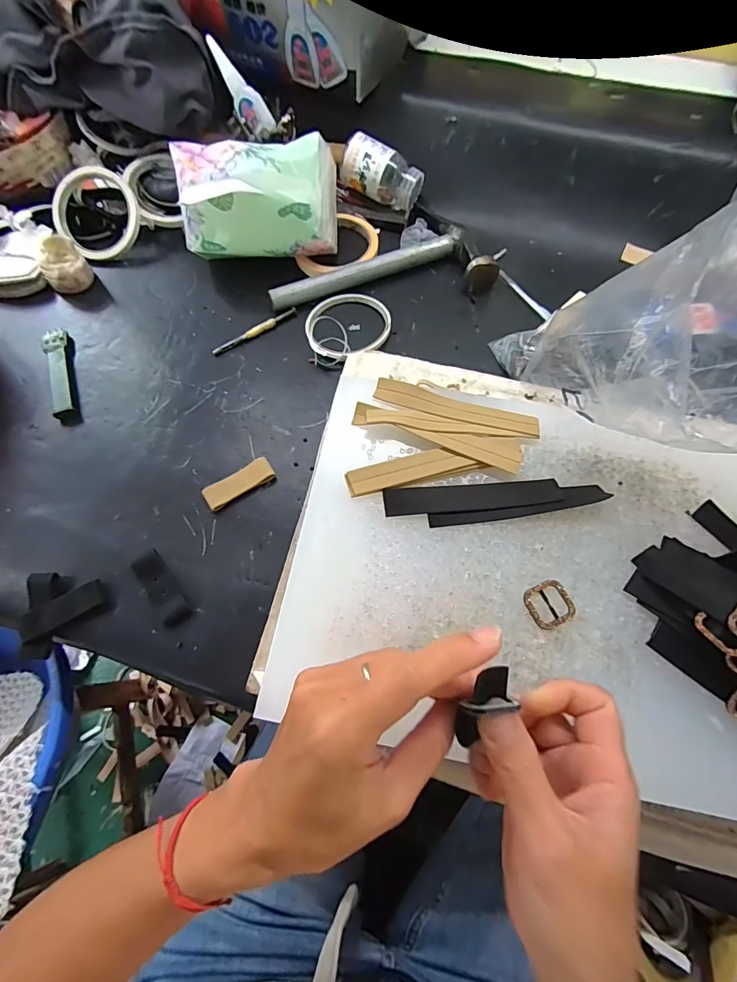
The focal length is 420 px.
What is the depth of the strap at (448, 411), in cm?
33.7
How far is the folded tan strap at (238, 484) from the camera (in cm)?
36.1
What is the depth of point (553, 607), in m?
0.277
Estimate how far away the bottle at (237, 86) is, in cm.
42.3
